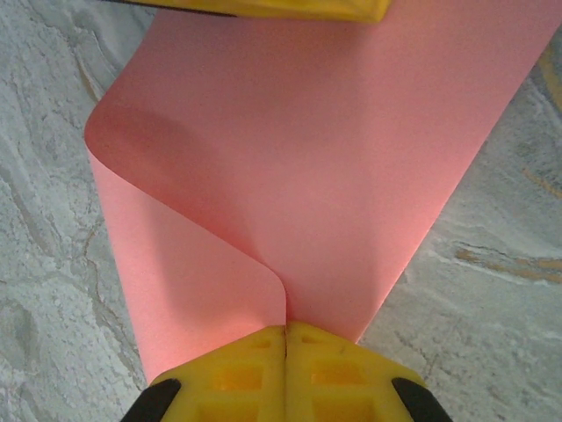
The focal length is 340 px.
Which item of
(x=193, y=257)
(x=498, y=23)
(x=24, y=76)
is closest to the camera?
(x=498, y=23)

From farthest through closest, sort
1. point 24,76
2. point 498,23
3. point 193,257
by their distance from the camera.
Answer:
point 24,76 > point 193,257 > point 498,23

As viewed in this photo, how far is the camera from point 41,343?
0.135m

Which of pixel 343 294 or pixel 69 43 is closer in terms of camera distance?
pixel 343 294

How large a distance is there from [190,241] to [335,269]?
0.046 meters

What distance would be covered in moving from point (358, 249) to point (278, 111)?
0.140 ft

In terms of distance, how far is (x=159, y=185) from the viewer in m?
0.112

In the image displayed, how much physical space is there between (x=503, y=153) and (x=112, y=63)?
11.8cm

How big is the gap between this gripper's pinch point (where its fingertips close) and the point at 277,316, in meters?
0.007

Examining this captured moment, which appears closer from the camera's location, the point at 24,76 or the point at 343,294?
the point at 343,294

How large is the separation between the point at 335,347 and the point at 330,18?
0.245ft

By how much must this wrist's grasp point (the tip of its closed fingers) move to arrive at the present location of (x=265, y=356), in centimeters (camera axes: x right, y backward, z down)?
(-0.5, 2.1, -0.5)

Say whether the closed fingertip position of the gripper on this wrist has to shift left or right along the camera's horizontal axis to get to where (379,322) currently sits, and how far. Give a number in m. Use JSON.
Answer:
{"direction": "right", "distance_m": 0.024}

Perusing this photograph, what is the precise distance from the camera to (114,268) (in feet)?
0.390

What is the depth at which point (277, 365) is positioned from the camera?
69mm

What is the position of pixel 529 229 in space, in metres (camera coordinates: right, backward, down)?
(0.054, -0.074, 0.004)

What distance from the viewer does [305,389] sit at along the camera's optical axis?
0.198 ft

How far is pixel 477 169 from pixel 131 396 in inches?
5.11

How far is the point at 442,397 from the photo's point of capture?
3.26 inches

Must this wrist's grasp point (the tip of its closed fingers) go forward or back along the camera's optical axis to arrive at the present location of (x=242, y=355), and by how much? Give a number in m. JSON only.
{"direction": "back", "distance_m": 0.020}

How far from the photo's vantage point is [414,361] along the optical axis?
0.085 m

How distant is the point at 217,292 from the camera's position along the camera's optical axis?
0.103 meters

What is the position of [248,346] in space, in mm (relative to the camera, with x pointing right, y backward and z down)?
(-8, -77, 31)

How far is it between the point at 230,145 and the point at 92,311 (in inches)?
3.20

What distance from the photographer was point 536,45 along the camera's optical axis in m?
0.071

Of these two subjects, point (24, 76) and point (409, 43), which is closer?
point (409, 43)

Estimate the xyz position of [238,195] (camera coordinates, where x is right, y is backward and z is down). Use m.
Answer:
(-0.013, -0.099, -0.005)
